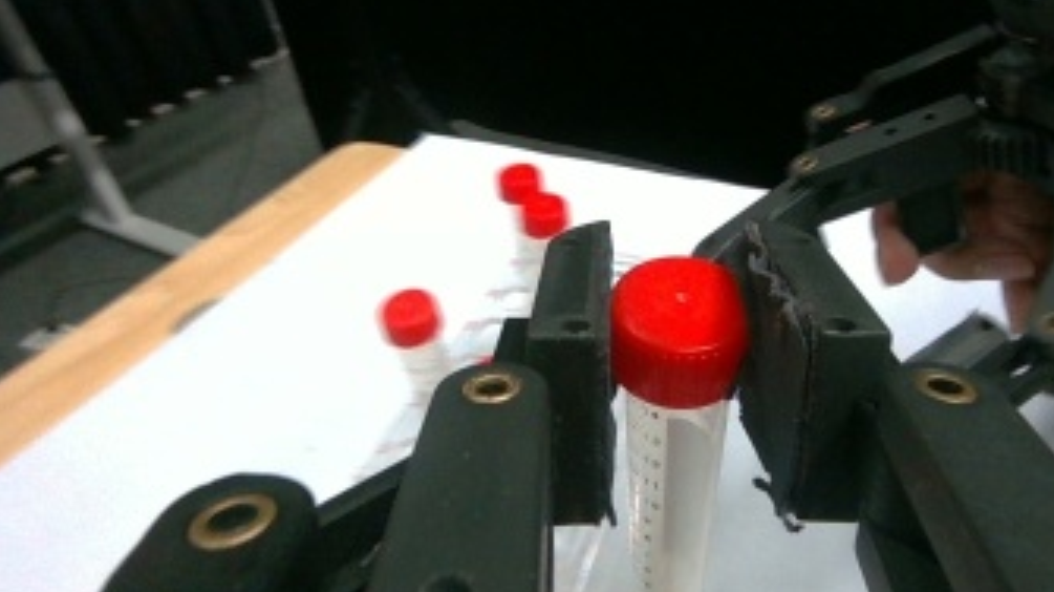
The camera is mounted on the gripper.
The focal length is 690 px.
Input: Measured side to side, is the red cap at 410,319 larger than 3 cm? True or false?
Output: False
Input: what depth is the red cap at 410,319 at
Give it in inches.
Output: About 9.5 in
